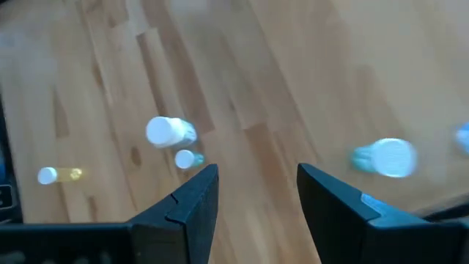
Which direction should the white cap near [393, 151] be pushed, toward the camera or away from the camera, so it ends up the same distance from the lens as the pale yellow bottle near [51, 175]?

Away from the camera.

A curtain drawn sideways across the camera's view hides the white cap near [393, 151] sooner than the pale yellow bottle near [51, 175]. Was it drawn from the left or right?

Right.

If a crop box centered on the white cap near [393, 151] were slid until it was centered on the pale yellow bottle near [51, 175], would it slide right or left?

Left.

Would the pale yellow bottle near [51, 175] need a longer hook than the white cap near [393, 151] to pull it in to the camera?

Yes.

